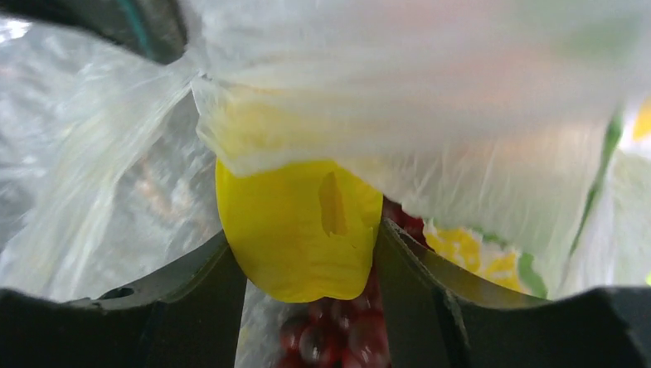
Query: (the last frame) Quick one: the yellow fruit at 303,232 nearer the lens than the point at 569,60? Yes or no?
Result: yes
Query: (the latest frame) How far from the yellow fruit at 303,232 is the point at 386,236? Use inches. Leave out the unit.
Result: 1.1
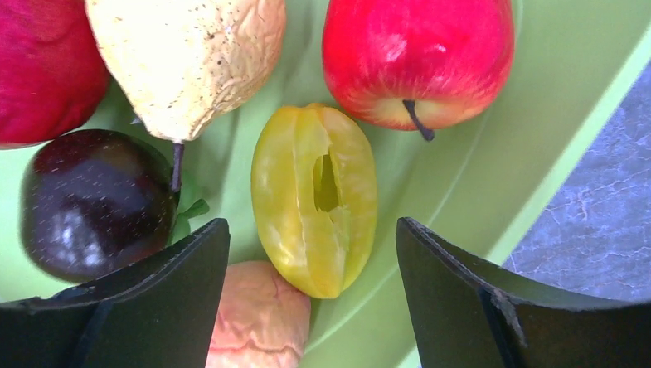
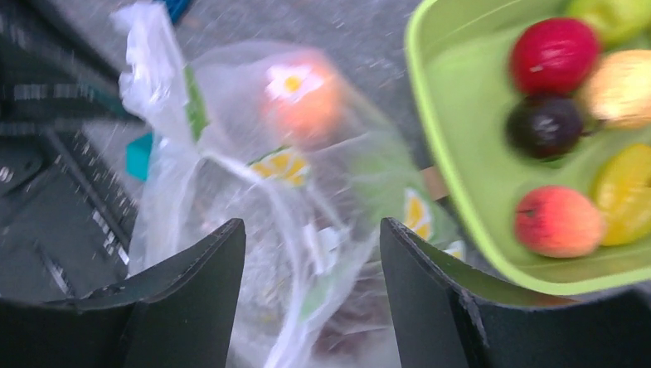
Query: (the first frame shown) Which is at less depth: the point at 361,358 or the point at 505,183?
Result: point at 361,358
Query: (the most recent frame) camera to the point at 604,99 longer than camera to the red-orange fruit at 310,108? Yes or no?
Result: yes
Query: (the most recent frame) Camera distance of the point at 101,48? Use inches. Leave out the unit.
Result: 15.4
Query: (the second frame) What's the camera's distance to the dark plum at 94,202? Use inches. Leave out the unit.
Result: 4.9
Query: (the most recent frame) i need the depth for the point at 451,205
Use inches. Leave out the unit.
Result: 14.0
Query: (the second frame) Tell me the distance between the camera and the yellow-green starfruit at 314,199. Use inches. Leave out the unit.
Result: 6.0
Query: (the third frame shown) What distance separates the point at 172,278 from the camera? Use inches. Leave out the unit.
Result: 3.3
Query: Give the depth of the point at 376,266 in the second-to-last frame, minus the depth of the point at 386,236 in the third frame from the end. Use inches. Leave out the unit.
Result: 2.4
